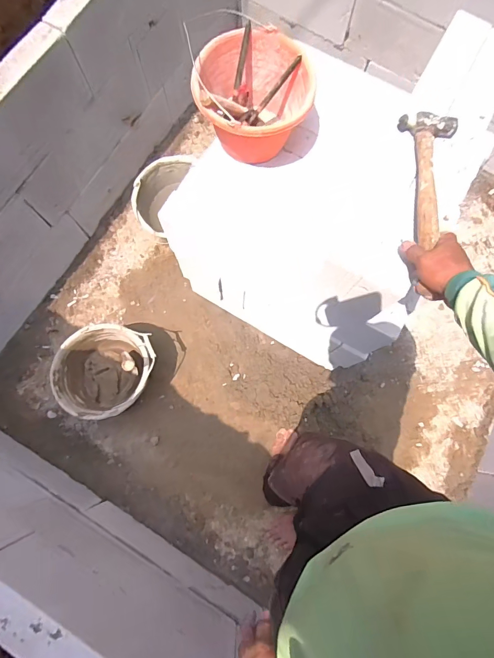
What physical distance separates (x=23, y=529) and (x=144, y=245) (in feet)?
3.254

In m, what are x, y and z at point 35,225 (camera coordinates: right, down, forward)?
(-0.659, -0.323, 1.165)

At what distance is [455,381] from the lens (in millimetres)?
1313

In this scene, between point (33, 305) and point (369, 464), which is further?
point (33, 305)

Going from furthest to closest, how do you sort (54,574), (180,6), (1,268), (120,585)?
(180,6) → (1,268) → (120,585) → (54,574)

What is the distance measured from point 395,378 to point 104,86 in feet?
4.429

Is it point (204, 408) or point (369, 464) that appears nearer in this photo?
point (369, 464)

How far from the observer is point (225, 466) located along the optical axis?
1253mm

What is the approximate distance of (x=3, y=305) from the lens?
1.200m

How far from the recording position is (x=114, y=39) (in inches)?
42.89

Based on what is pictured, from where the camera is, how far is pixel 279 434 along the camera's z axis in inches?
49.99

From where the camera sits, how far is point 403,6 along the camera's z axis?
3.881ft

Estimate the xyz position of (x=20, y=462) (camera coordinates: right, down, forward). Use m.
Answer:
(-0.654, 0.384, 1.076)

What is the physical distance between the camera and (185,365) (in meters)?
1.353

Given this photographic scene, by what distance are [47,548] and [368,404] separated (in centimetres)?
101.3

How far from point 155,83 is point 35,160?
1.829 ft

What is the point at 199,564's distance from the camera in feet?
3.787

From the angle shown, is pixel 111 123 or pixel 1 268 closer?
pixel 1 268

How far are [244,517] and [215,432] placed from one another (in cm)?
28.3

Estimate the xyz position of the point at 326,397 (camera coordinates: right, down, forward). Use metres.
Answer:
(0.272, 0.234, 1.270)

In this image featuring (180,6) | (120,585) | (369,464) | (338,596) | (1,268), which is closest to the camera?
(338,596)

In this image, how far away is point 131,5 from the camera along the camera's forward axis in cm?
108.7

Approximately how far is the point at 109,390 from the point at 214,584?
2.209 feet
